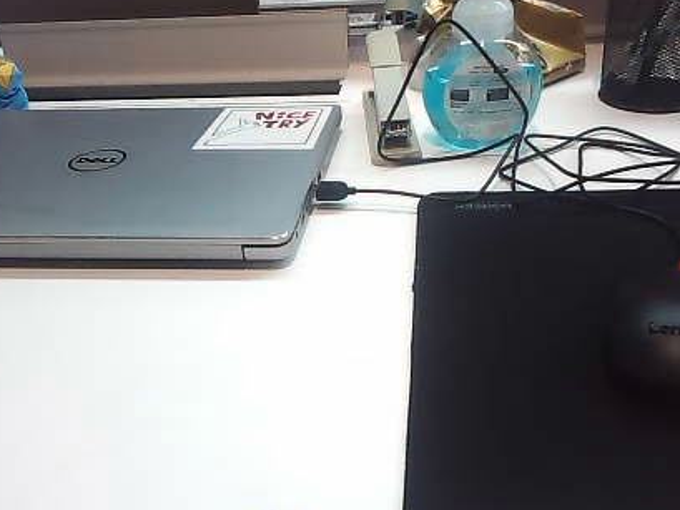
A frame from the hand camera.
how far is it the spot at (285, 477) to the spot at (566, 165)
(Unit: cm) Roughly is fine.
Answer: They're about 33 centimeters apart.
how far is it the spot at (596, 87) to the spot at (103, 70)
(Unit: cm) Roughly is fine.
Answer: They're about 49 centimeters apart.
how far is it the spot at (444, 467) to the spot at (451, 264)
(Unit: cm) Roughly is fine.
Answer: They're about 15 centimeters apart.
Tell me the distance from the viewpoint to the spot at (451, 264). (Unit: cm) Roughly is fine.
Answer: The spot at (451, 264) sits about 42 centimeters away.
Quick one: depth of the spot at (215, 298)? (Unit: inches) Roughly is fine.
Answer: Roughly 16 inches from the viewpoint.
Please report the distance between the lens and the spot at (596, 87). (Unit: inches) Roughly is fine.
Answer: Around 26 inches.
